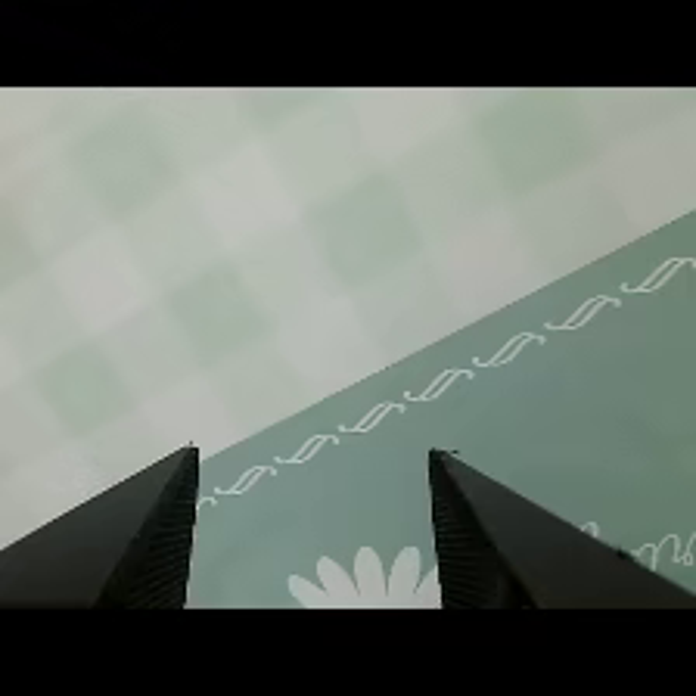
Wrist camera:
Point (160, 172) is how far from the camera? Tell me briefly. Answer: 32.9 centimeters, roughly.
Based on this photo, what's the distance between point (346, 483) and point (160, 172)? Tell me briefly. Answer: Around 16.7 centimeters, point to point.
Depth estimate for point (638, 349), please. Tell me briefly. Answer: Somewhere near 32.8 centimeters.
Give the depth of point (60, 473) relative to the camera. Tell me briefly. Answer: Looks like 37.2 centimeters.
